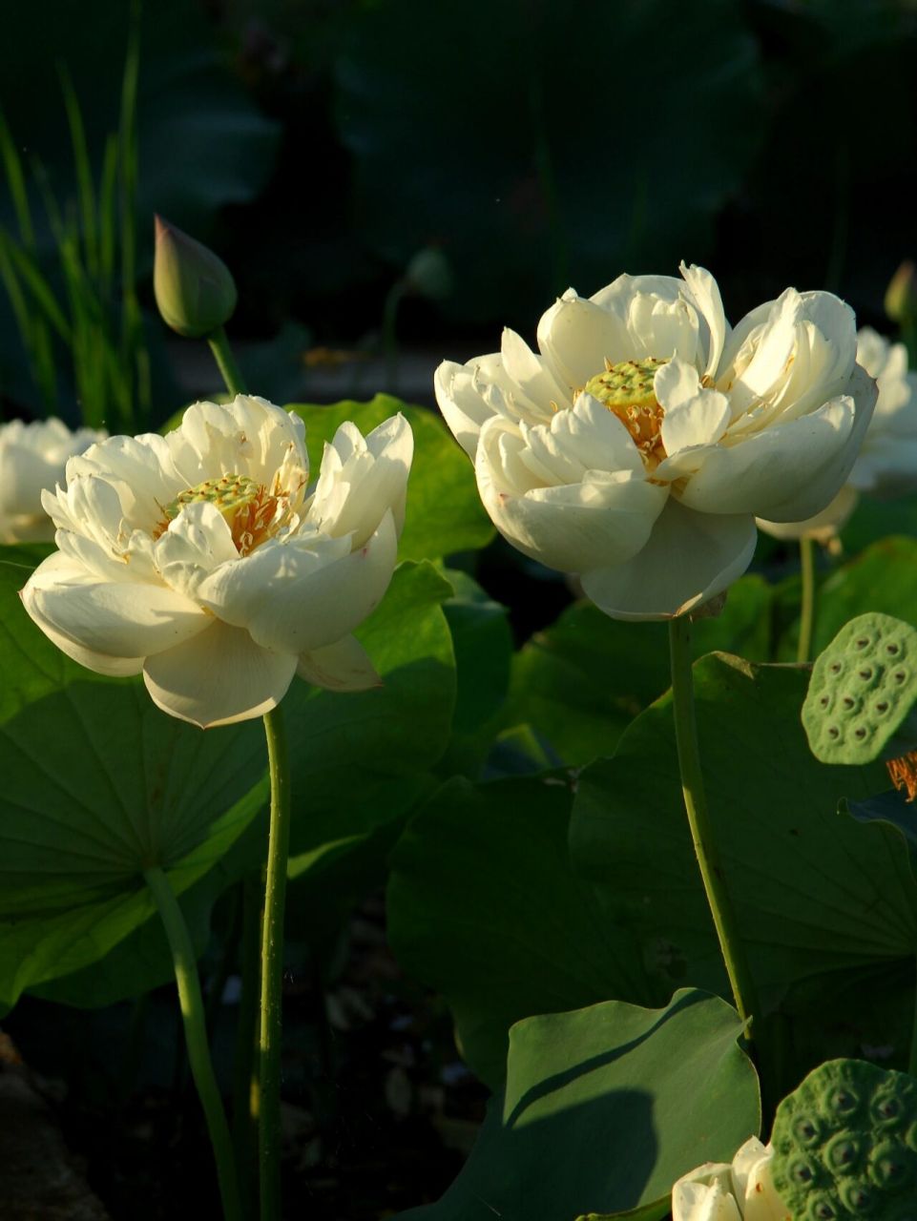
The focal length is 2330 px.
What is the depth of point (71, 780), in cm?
118.9
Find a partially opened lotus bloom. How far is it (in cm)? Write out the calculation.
Pixel: (659, 434)
Opposite edges: (476, 474), (872, 386)
Span in pixels = sqrt((872 - 476)^2 + (474 - 386)^2) = 406 px
Actual span ≈ 17.2 cm
Depth = focal length * actual span / span in pixels = 2330 * 17.2 / 406 = 98.7 cm
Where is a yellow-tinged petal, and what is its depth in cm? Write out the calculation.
Pixel: (302, 589)
Opposite edges: (213, 611), (393, 566)
Span in pixels = sqrt((393 - 213)^2 + (611 - 566)^2) = 186 px
Actual span ≈ 7.7 cm
Depth = focal length * actual span / span in pixels = 2330 * 7.7 / 186 = 96.5 cm
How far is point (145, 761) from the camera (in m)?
1.190
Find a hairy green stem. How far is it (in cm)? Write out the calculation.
Pixel: (706, 828)
Opposite edges: (673, 619), (746, 1037)
Span in pixels = sqrt((746 - 673)^2 + (1037 - 619)^2) = 424 px
Actual span ≈ 18.9 cm
Depth = focal length * actual span / span in pixels = 2330 * 18.9 / 424 = 103.9 cm
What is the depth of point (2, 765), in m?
1.197
